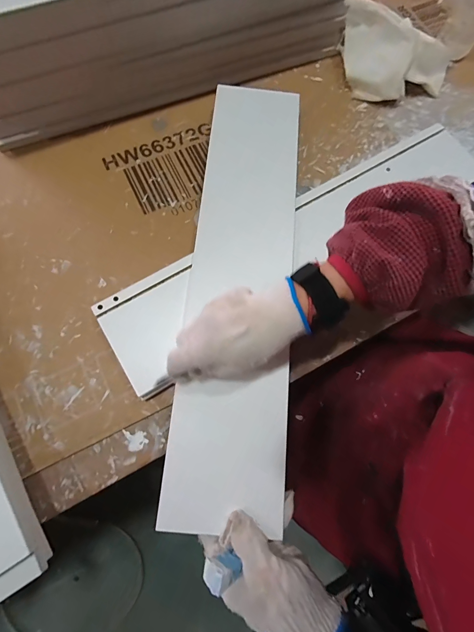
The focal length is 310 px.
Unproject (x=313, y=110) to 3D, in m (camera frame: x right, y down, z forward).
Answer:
(0.122, -0.327, 0.488)

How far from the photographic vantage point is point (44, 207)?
0.415m

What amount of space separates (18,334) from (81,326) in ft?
0.239

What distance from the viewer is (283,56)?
495 mm

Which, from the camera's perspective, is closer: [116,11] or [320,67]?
[116,11]

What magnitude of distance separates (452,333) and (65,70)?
23.79 inches

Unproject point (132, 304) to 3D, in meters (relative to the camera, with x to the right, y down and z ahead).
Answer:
(-0.122, -0.014, 0.360)

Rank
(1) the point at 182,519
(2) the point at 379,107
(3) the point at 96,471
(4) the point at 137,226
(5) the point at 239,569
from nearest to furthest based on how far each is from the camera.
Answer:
(5) the point at 239,569 < (1) the point at 182,519 < (3) the point at 96,471 < (4) the point at 137,226 < (2) the point at 379,107

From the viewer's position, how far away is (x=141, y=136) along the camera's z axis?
0.454 metres

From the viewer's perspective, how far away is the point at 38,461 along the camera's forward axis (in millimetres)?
333

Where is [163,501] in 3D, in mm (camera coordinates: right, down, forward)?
(-71, 181, 299)

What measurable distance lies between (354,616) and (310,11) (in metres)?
0.738

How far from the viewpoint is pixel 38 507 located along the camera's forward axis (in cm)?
32.3

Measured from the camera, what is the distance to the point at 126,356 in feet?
1.120

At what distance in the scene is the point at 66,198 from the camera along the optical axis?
41.9 cm

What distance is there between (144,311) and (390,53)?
53.6 cm

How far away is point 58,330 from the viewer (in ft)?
1.217

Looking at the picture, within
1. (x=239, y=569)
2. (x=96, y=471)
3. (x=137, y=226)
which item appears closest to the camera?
(x=239, y=569)

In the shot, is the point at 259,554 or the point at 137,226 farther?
the point at 137,226

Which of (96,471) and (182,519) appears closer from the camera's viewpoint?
(182,519)

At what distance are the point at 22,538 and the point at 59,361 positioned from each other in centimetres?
17.0

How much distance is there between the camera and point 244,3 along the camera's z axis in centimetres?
41.1

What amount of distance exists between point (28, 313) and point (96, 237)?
127mm
